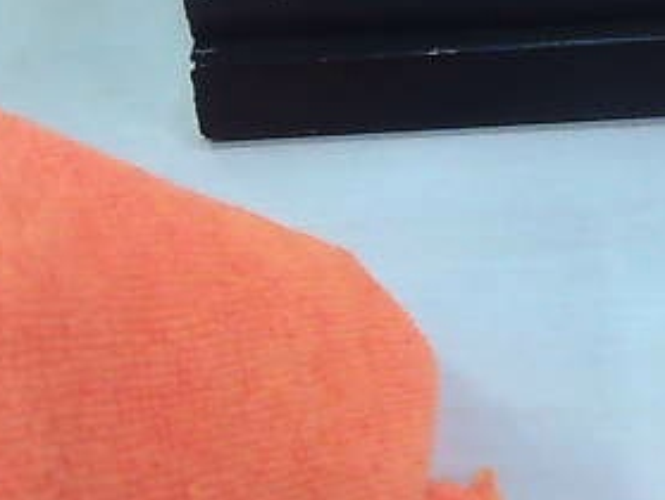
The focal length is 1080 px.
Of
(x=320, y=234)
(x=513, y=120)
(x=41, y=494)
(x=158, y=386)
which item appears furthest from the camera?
(x=513, y=120)

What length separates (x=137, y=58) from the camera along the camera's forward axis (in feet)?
1.237

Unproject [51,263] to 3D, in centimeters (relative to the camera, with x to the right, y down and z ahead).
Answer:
(-3.9, 0.2, 15.6)

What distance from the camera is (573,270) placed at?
284 millimetres

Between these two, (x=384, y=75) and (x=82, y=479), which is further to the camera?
(x=384, y=75)

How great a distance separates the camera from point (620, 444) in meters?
0.244

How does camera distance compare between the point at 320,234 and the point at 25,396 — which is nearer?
the point at 25,396

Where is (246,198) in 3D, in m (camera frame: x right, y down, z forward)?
(-0.025, -0.015, 0.317)

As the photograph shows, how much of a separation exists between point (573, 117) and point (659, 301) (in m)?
0.077

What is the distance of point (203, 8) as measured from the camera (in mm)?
319

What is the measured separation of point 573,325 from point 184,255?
12.7cm

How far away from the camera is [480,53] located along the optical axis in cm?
31.5

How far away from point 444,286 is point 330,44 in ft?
0.280

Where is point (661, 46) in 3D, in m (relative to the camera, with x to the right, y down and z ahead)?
(0.098, -0.060, 0.312)

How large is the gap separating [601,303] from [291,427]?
12.0 centimetres

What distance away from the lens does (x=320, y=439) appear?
185 millimetres

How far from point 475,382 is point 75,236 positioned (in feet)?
0.416

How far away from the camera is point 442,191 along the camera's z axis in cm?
31.2

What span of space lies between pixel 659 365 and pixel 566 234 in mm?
49

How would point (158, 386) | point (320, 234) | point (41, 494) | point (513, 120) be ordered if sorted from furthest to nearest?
point (513, 120)
point (320, 234)
point (158, 386)
point (41, 494)

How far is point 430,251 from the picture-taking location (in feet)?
0.965

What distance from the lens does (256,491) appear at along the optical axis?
0.172 metres
